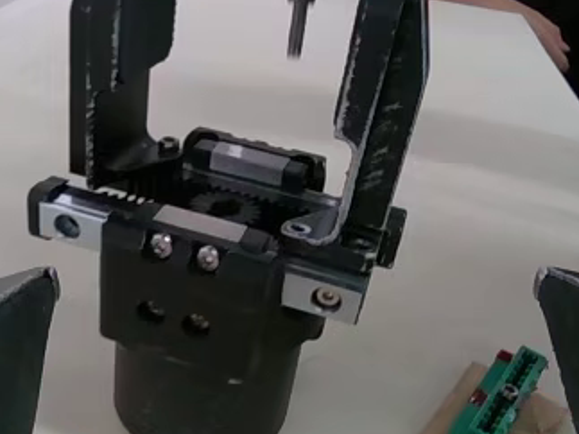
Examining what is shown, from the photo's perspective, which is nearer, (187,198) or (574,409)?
(574,409)

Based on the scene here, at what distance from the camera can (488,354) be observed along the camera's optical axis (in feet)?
0.758

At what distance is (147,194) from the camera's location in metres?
0.171

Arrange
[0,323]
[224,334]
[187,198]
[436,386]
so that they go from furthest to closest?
[436,386] > [187,198] > [224,334] > [0,323]

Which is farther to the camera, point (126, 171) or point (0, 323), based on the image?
point (126, 171)

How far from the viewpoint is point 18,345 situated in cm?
8.4

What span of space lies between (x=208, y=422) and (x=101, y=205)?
5.6 cm

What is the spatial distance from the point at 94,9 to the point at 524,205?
24.7 centimetres

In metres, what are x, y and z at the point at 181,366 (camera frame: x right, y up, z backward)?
(-0.024, -0.033, -0.154)

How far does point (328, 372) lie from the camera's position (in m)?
0.210

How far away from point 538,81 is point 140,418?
16.94 inches

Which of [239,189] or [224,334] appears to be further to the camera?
[239,189]

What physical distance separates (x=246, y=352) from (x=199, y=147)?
0.057m

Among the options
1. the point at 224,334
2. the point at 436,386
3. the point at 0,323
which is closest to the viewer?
the point at 0,323

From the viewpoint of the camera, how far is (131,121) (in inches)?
6.43

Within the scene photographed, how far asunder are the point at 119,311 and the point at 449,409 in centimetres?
10.5

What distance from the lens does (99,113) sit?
0.150 metres

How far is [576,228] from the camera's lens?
32.2cm

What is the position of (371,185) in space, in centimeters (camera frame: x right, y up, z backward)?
(1.6, 0.6, -14.4)

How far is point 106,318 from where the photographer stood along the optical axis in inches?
5.88

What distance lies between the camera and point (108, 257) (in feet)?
0.467

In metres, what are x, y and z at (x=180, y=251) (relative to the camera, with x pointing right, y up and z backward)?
(-0.022, -0.007, -0.139)

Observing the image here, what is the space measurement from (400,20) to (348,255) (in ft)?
0.152
